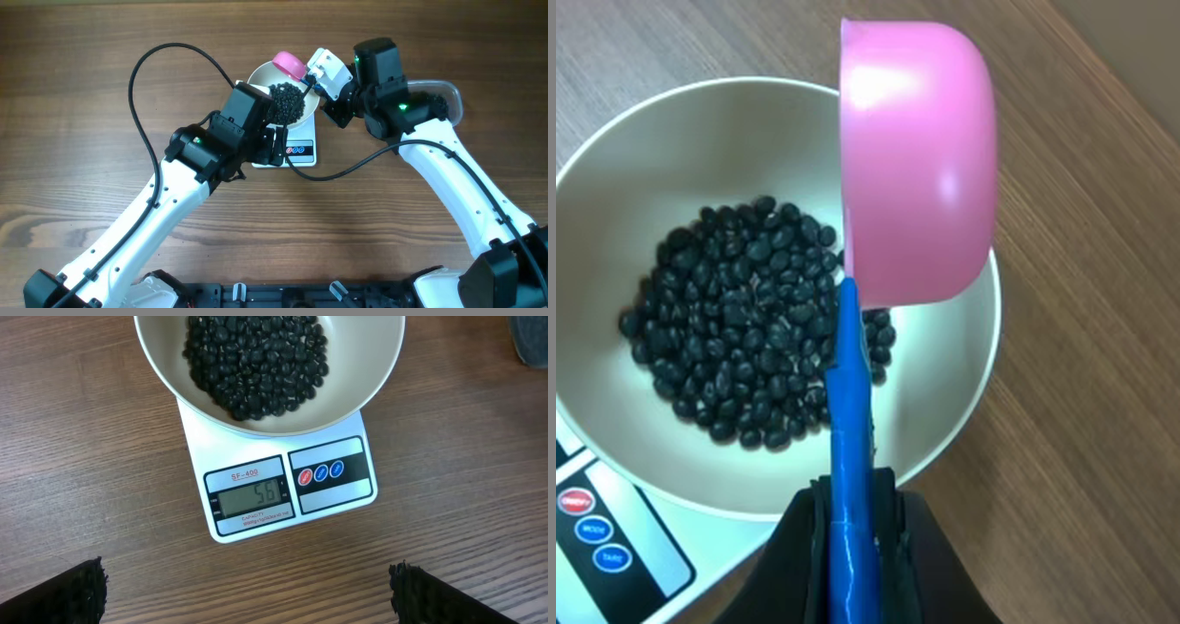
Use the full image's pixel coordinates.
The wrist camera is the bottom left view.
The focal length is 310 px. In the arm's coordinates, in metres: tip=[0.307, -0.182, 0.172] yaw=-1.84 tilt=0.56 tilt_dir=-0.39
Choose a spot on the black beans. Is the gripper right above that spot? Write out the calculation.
Black beans: pixel (254, 355)
Spot straight below the gripper: (239, 530)
Offset right in the picture ≈ 0.008 m
Offset up in the picture ≈ 0.137 m
Picture right, in the arm's axes = (cos(yaw), sin(yaw)) = (cos(-1.84), sin(-1.84)) = (-0.266, -0.964)
Picture up, in the arm's axes = (-sin(yaw), cos(yaw)) = (0.964, -0.266)
Move = offset right × picture right + offset up × picture up = 0.008 × (-0.266, -0.964) + 0.137 × (0.964, -0.266) = (0.130, -0.044) m
Goal = tip + move = (0.307, -0.182) + (0.130, -0.044) = (0.437, -0.226) m
Distance to move = √(0.130² + (-0.044)²) = 0.137 m
Lined up (within 0.02 m)? 0.137 ≥ 0.02, so no
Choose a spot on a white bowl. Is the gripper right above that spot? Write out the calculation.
White bowl: pixel (369, 364)
Spot straight below the gripper: (239, 530)
Offset right in the picture ≈ 0.084 m
Offset up in the picture ≈ 0.119 m
Picture right, in the arm's axes = (cos(yaw), sin(yaw)) = (cos(-1.84), sin(-1.84)) = (-0.266, -0.964)
Picture up, in the arm's axes = (-sin(yaw), cos(yaw)) = (0.964, -0.266)
Move = offset right × picture right + offset up × picture up = 0.084 × (-0.266, -0.964) + 0.119 × (0.964, -0.266) = (0.092, -0.113) m
Goal = tip + move = (0.307, -0.182) + (0.092, -0.113) = (0.399, -0.295) m
Distance to move = √(0.092² + (-0.113)²) = 0.146 m
Lined up (within 0.02 m)? 0.146 ≥ 0.02, so no
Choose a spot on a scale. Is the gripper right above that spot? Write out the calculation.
Scale: pixel (236, 450)
Spot straight below the gripper: (239, 530)
Offset right in the picture ≈ -0.005 m
Offset up in the picture ≈ 0.066 m
Picture right, in the arm's axes = (cos(yaw), sin(yaw)) = (cos(-1.84), sin(-1.84)) = (-0.266, -0.964)
Picture up, in the arm's axes = (-sin(yaw), cos(yaw)) = (0.964, -0.266)
Move = offset right × picture right + offset up × picture up = -0.005 × (-0.266, -0.964) + 0.066 × (0.964, -0.266) = (0.065, -0.013) m
Goal = tip + move = (0.307, -0.182) + (0.065, -0.013) = (0.372, -0.195) m
Distance to move = √(0.065² + (-0.013)²) = 0.066 m
Lined up (within 0.02 m)? 0.066 ≥ 0.02, so no
